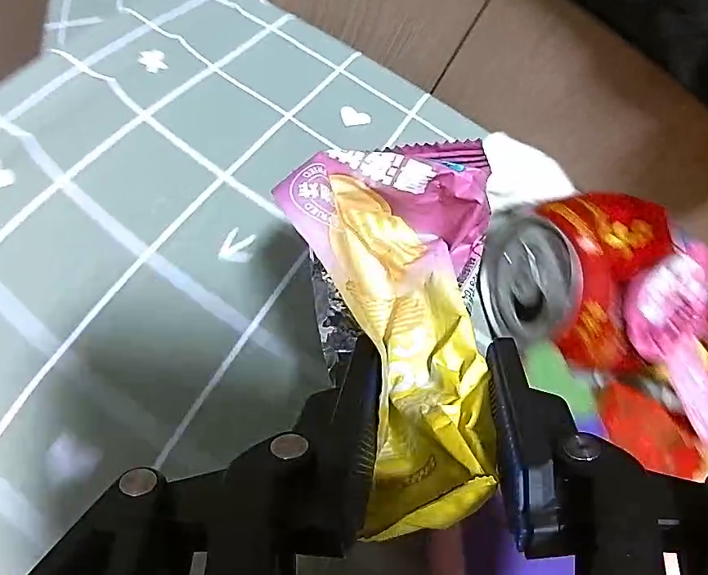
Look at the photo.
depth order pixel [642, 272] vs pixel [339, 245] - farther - Pixel [642, 272]
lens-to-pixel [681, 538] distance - 6.1 cm
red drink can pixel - [562, 263]
